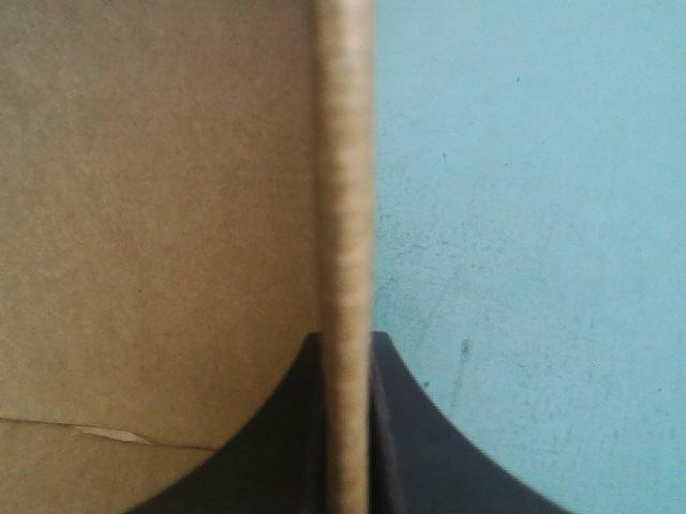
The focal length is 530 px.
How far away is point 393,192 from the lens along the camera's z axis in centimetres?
39.8

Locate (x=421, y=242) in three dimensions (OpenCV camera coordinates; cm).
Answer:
(5.9, 0.8, 38.9)

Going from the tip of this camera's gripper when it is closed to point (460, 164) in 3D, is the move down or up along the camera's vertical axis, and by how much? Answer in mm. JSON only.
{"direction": "up", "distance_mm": 84}

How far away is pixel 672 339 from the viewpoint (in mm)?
366

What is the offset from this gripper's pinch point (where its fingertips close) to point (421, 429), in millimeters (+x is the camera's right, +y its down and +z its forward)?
(11, -2, -42)

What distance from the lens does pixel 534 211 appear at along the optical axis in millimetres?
391

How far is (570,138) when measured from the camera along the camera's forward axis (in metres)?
0.40

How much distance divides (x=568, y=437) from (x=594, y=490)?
0.115 ft

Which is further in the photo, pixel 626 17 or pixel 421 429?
pixel 626 17

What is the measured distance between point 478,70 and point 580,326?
0.677 ft

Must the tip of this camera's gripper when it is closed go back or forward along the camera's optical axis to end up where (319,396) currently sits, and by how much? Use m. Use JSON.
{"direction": "back", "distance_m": 0.032}

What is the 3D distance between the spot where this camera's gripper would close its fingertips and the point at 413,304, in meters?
0.26

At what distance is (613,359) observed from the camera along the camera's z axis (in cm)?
36.4

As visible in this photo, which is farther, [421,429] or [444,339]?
[444,339]

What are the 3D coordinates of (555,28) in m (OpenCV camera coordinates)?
(0.169, -0.161, 0.422)

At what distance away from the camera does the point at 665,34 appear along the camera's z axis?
1.366 ft

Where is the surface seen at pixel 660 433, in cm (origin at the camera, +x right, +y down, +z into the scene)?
(21.1, 13.3, 35.2)

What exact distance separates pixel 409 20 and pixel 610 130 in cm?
17.6

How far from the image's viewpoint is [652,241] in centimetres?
38.2

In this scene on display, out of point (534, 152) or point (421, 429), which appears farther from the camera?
point (534, 152)

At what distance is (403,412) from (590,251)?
342 mm

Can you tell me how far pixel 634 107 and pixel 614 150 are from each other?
0.04 metres

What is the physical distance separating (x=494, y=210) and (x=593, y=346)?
0.377 feet

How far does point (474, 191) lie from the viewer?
1.298 ft

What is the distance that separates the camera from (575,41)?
1.373ft
